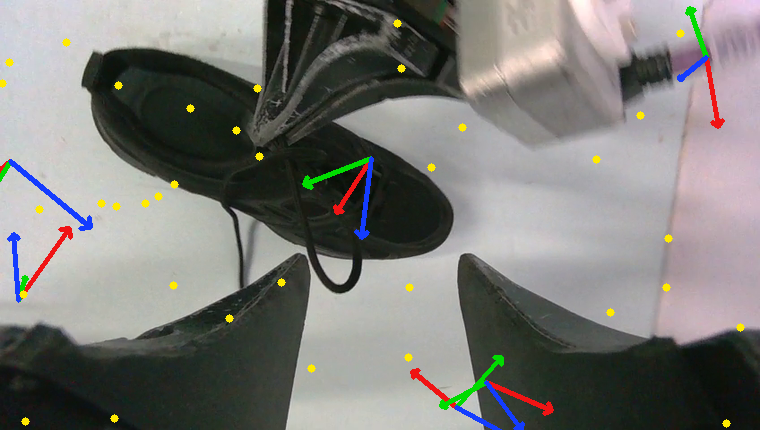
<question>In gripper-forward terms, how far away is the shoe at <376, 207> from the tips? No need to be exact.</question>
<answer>Around 11 cm.</answer>
